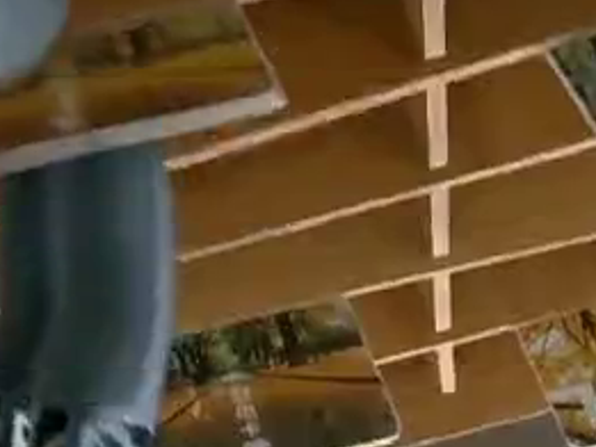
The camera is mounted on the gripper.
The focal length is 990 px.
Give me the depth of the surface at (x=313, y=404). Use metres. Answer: 0.200 m
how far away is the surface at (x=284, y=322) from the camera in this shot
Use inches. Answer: 8.5 in
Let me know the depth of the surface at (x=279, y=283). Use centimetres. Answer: 21.6 cm
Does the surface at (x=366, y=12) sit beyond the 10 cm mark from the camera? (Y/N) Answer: Y
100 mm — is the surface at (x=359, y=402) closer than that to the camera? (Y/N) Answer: N
